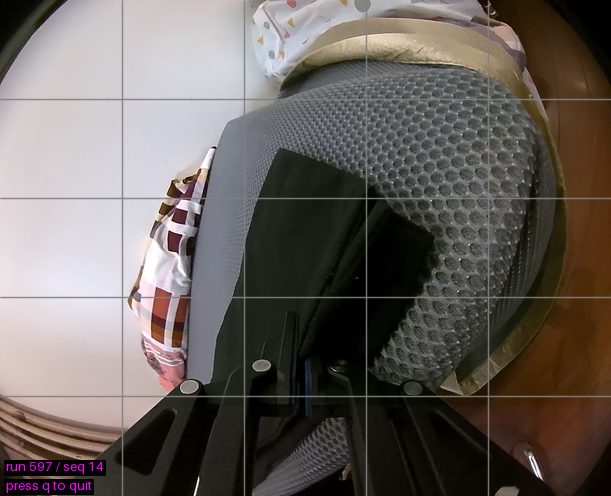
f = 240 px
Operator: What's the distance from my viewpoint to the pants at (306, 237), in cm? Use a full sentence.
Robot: The pants at (306, 237) appears at a camera distance of 12.5 centimeters.
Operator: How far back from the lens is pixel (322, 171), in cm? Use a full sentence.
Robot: Pixel (322, 171) sits 11.8 centimeters from the camera.
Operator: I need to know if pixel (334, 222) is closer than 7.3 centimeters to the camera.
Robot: no
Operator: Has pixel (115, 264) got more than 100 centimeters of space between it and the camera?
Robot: no
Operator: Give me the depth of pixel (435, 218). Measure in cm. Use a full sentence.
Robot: The distance from the camera to pixel (435, 218) is 7.3 centimeters.
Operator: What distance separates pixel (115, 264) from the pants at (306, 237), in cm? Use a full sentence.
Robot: The vector from pixel (115, 264) to the pants at (306, 237) has a length of 72.4 centimeters.
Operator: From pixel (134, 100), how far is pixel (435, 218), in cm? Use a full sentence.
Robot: The straight-line distance between pixel (134, 100) and pixel (435, 218) is 71.6 centimeters.
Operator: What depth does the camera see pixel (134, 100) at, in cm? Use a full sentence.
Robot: The distance between the lens and pixel (134, 100) is 39.4 centimeters.
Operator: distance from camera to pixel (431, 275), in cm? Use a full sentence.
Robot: The distance from the camera to pixel (431, 275) is 7.4 centimeters.
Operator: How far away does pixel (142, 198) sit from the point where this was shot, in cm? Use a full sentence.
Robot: The z-distance from the camera to pixel (142, 198) is 52.5 centimeters.
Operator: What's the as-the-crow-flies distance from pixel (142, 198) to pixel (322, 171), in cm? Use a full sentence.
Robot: As the crow flies, pixel (142, 198) to pixel (322, 171) is 62.4 centimeters.
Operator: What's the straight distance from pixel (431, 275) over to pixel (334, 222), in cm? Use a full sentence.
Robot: The straight-line distance between pixel (431, 275) and pixel (334, 222) is 5.0 centimeters.
